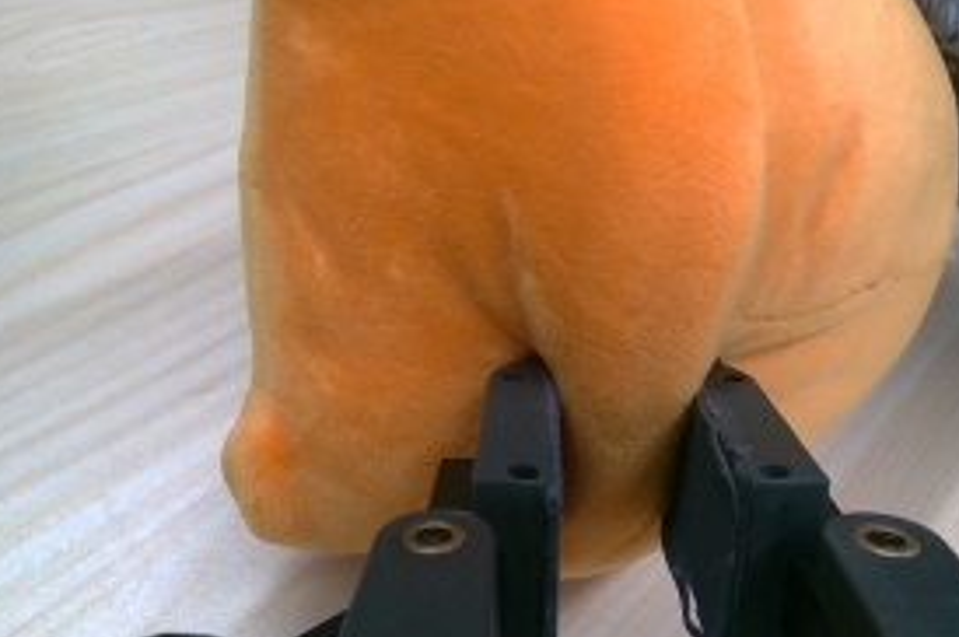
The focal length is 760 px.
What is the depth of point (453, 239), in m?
0.086
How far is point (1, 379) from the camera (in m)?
0.151
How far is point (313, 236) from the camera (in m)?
0.091
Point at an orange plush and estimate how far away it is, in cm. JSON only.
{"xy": [596, 166], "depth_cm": 7.7}
